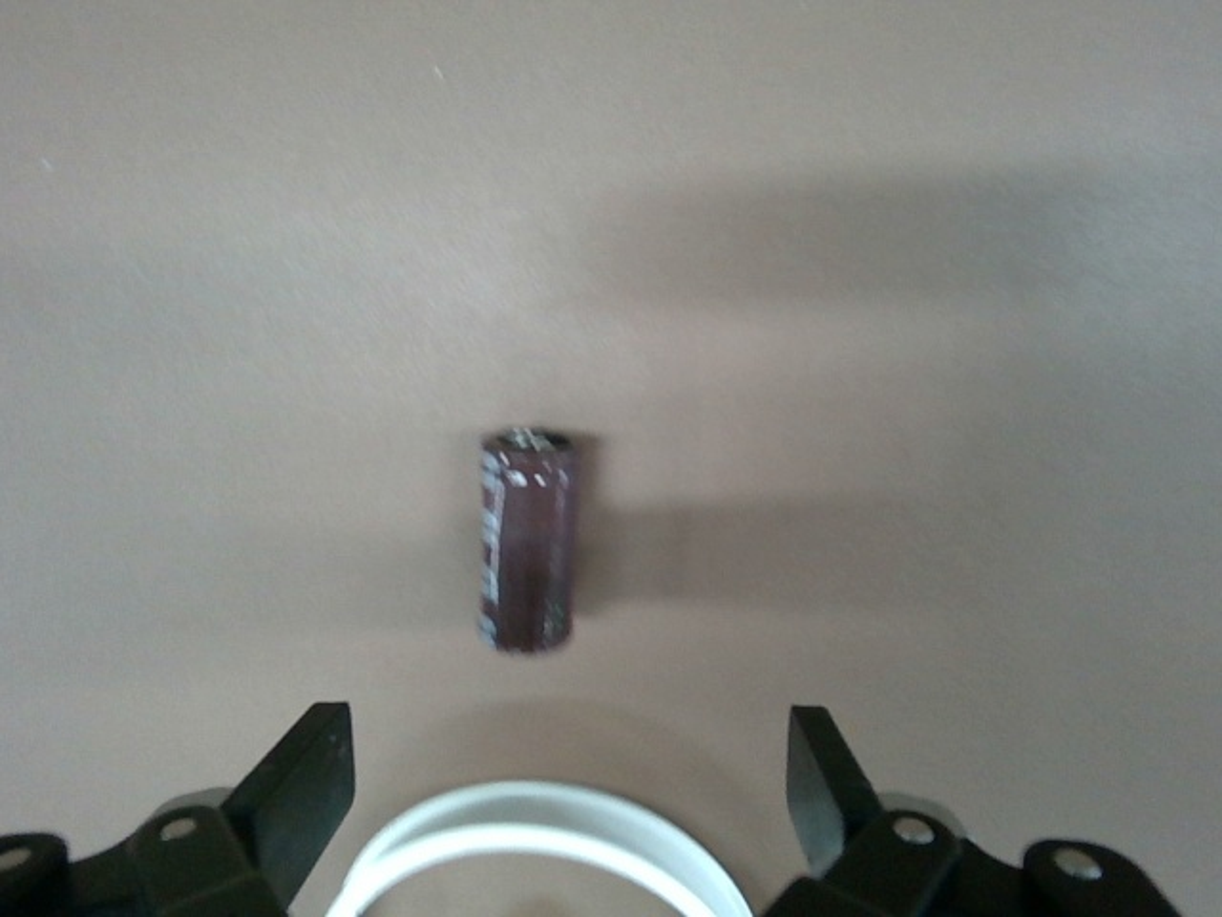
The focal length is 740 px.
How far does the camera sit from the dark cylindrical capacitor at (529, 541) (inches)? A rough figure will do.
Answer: It's roughly 8 in from the lens.
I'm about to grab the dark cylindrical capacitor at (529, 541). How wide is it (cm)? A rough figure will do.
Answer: Just about 3 cm.
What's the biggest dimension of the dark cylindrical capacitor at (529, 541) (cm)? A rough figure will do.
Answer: It measures roughly 7 cm.
